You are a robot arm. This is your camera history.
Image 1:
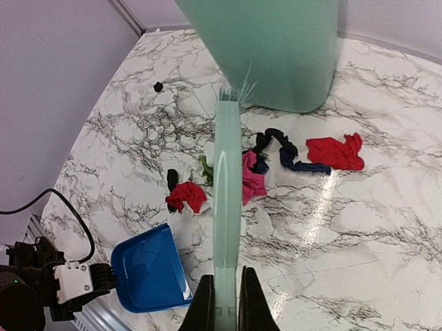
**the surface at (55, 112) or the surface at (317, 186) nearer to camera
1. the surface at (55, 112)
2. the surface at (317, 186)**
2

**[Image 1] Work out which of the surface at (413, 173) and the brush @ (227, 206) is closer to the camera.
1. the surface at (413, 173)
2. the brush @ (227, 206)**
2

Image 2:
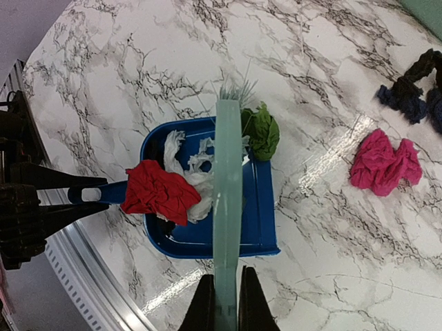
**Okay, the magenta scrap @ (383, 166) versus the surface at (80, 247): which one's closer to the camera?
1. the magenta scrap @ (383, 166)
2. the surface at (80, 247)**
1

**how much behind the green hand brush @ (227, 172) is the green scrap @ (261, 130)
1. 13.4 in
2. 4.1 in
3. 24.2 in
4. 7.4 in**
2

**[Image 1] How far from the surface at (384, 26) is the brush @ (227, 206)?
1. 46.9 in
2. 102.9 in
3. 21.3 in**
3

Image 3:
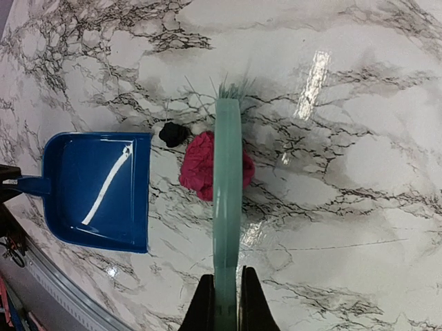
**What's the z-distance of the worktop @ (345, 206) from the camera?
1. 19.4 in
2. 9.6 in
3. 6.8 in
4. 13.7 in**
3

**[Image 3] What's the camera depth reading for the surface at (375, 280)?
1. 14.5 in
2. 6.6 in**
2

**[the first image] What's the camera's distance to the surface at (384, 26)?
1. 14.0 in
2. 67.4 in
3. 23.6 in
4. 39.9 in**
1

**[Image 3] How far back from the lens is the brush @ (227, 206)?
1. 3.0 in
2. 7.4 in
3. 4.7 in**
1

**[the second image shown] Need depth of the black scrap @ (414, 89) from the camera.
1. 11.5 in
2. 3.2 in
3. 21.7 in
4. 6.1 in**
4

